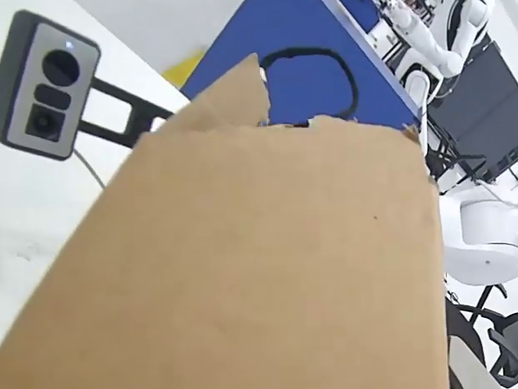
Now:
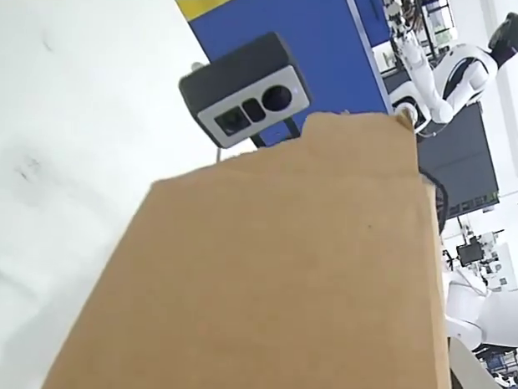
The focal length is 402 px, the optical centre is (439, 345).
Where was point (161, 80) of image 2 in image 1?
hidden
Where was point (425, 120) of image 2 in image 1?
[438, 80]
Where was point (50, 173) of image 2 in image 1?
[53, 246]
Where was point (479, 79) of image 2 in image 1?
[479, 13]
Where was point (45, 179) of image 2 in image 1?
[49, 253]
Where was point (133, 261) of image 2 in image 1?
moved
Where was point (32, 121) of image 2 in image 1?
[24, 206]
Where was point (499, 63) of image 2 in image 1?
out of view
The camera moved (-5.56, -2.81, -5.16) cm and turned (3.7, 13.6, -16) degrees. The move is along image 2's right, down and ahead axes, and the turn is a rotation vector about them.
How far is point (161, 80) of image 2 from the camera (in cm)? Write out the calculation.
Same point in image 1: hidden, so can't triangulate
Depth by eye ≈ 46.5 cm
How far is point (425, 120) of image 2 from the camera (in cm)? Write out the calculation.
Same point in image 1: (438, 80)
Lens distortion: too large to triangulate
Depth by eye ≈ 225.6 cm
